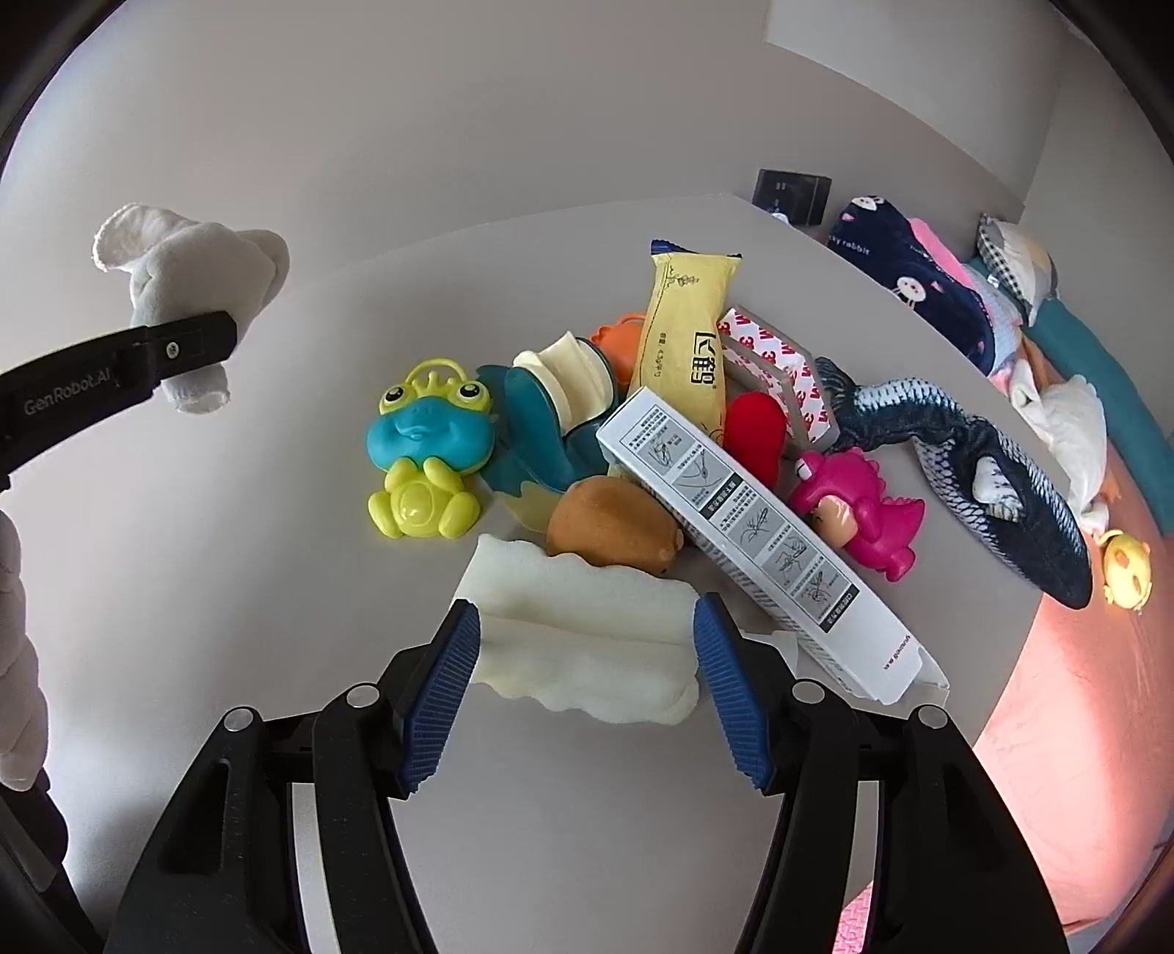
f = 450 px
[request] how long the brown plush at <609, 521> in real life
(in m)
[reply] about 0.045 m
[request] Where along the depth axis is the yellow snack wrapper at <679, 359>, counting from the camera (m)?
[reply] about 0.183 m
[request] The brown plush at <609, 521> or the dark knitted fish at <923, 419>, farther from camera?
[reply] the dark knitted fish
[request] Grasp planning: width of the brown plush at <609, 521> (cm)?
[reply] about 2.8 cm
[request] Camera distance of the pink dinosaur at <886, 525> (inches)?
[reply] about 6.1 in
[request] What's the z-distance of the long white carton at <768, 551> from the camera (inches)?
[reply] about 5.4 in
